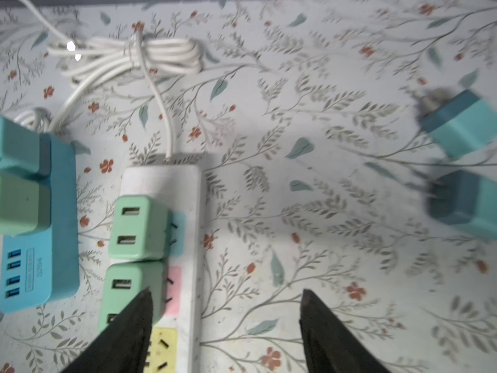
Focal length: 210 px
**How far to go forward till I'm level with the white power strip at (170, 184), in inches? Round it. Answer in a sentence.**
The approach depth from the fingertips to the white power strip at (170, 184) is about 4 inches.

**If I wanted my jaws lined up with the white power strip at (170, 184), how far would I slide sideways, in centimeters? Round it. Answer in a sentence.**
The TCP must translate sideways to align with the white power strip at (170, 184), by 5 centimeters left.

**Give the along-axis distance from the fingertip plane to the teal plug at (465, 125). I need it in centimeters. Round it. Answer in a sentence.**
Ignoring sideways offset, the teal plug at (465, 125) is ahead of the fingertips along the tool axis by 12 centimeters.

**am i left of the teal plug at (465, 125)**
Yes.

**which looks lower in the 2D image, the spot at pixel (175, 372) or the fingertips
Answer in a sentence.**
The spot at pixel (175, 372) is lower in the 2D image.

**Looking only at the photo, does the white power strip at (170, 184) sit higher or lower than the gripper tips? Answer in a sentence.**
The white power strip at (170, 184) is higher in the photo.

